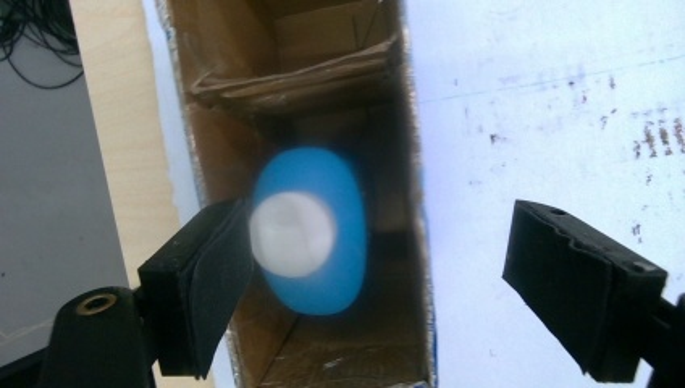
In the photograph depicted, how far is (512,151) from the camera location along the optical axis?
301 millimetres

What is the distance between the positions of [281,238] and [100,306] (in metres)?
0.067

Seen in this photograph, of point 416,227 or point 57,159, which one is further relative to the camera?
point 57,159

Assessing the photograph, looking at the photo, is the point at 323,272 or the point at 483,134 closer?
the point at 323,272

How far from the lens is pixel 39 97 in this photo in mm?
1069

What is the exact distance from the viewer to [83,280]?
111.0cm

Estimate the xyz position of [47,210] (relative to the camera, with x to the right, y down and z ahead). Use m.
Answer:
(-0.936, 0.052, 1.102)

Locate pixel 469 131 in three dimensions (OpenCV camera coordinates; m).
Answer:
(0.109, -0.054, 0.303)

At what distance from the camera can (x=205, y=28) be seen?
0.605 feet

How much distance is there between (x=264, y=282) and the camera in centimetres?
21.0

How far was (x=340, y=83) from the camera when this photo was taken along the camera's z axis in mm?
196

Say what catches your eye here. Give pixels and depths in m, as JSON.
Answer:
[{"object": "box", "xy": [323, 65], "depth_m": 0.156}, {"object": "white cap", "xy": [310, 230], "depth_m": 0.128}]

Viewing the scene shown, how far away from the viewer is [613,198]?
0.971 ft

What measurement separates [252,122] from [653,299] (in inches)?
8.20

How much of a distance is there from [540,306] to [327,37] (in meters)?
0.279

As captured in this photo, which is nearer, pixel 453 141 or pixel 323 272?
pixel 323 272

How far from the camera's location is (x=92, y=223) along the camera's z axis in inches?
42.73

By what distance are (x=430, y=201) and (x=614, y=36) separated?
0.651 ft
